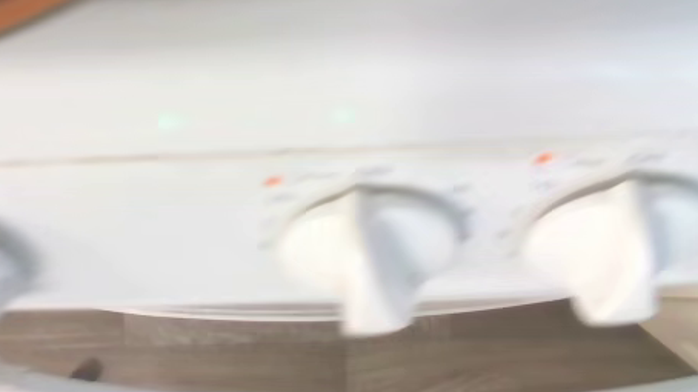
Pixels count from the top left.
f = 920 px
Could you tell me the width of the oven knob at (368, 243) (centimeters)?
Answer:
Around 4.0 centimetres.
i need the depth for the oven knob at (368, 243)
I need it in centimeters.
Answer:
Around 23.9 centimetres.
